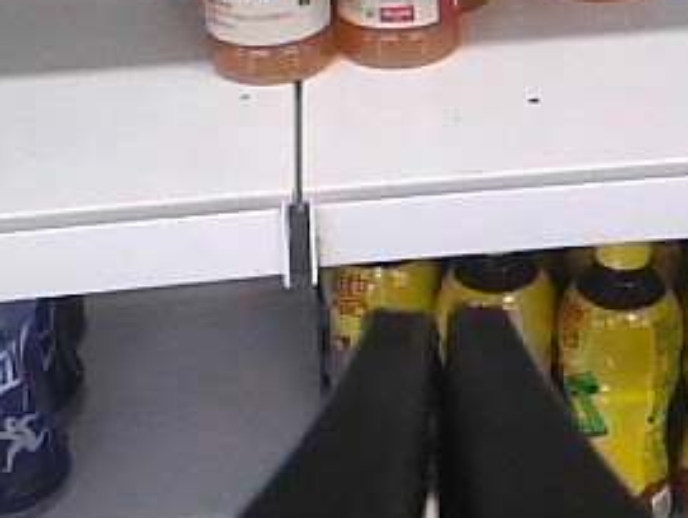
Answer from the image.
The surface at (181, 130) sits 588 mm from the camera.
The extra depth of the surface at (590, 318) over the surface at (488, 399) is 569 mm.
From the viewpoint of this photo, the surface at (402, 13) is 609 mm away.
Of the surface at (496, 405) and the surface at (681, 514), the one sitting further away is the surface at (681, 514).
The surface at (242, 331) appears at a camera distance of 945 mm.
